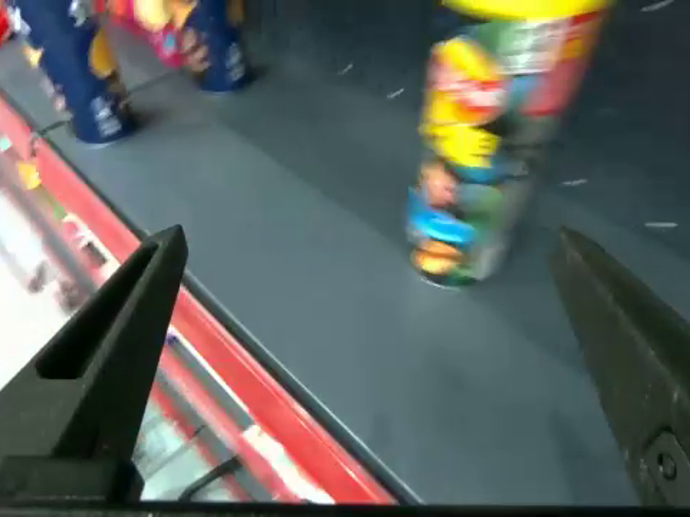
Work out how far the spot at (319, 244) is from the camera's viewpoint. Report lengths in millimetres.
Answer: 384
The spot at (85, 91) and the spot at (35, 463): which of them is farther from the lens?
Answer: spot at (85, 91)
Tell me the distance from the camera to the spot at (306, 170). Report lengths in millimetres.
Answer: 445
Looking at this photo, what's the depth of the spot at (279, 237) (millimetres)?
Answer: 389
Estimate the camera's range to the spot at (288, 43). Report lengths in millimetres.
Answer: 594
what depth is the spot at (49, 150) at
Report lengths in millimetres.
Answer: 456
what is distance between the spot at (49, 150) and the spot at (288, 43)
Report lengths in millimetres.
Answer: 305
